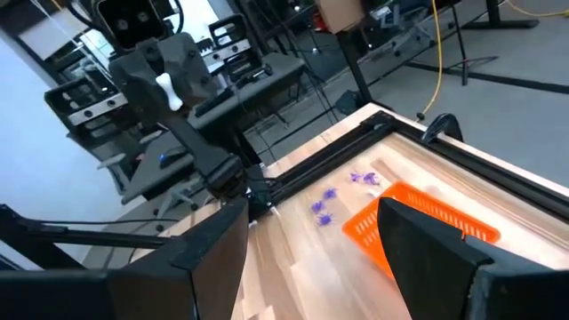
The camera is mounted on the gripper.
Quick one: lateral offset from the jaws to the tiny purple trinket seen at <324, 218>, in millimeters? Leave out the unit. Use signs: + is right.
52

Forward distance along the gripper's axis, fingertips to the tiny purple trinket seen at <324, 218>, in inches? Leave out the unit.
13.9

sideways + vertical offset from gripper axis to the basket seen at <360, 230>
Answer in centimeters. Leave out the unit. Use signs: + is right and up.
8.9, -18.2

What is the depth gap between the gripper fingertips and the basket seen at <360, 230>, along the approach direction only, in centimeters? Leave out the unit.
25.2

